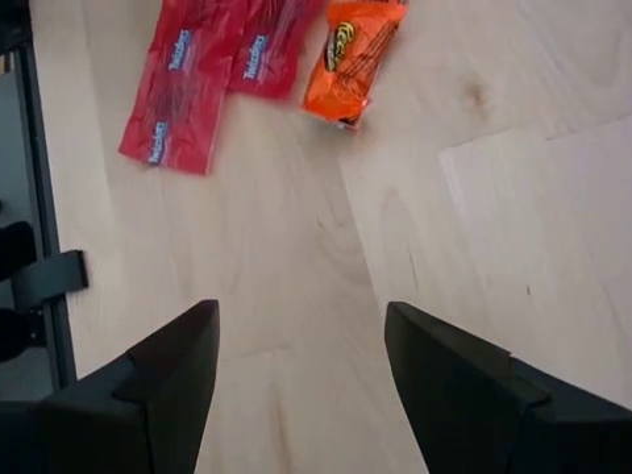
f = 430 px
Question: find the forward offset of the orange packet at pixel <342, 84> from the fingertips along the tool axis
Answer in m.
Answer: 0.123 metres

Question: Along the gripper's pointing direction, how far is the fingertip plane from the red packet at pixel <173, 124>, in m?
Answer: 0.166 metres

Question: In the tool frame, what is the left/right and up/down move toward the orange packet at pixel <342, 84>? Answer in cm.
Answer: Right 2.7 centimetres; up 5.3 centimetres

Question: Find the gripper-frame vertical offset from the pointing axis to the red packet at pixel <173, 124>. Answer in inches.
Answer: Up 1.2 inches

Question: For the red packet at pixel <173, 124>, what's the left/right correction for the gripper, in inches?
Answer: Left 2.6 inches

